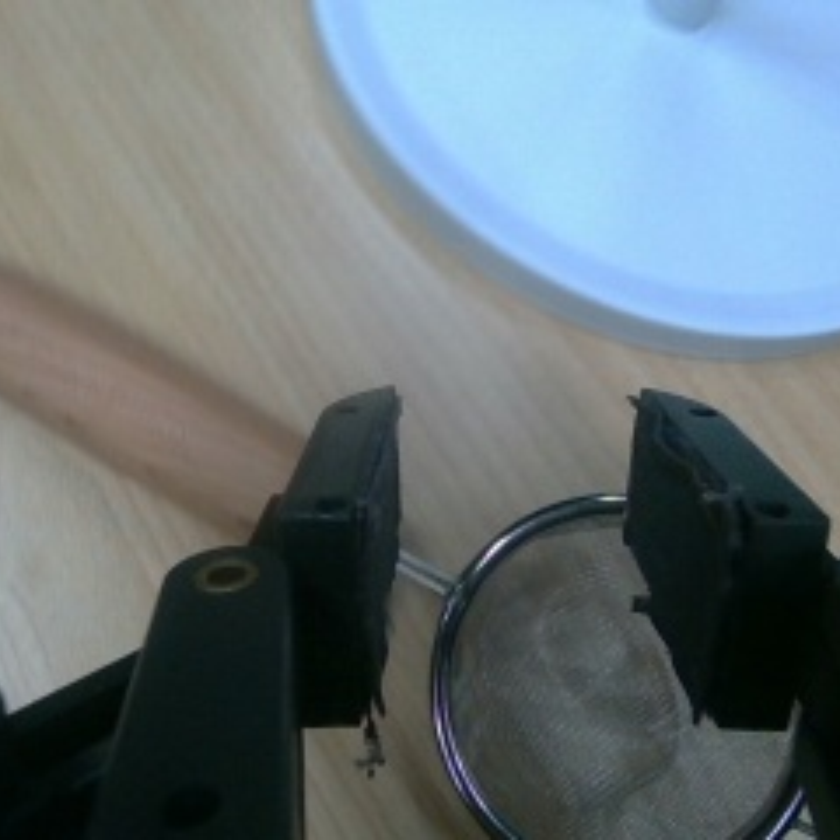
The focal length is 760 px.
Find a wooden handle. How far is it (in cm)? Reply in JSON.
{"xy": [155, 418], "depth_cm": 15.6}
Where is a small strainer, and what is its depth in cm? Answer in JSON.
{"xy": [582, 761], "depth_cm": 15.2}
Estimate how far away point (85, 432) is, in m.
0.156
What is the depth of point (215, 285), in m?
0.174
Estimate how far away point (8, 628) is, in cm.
14.2
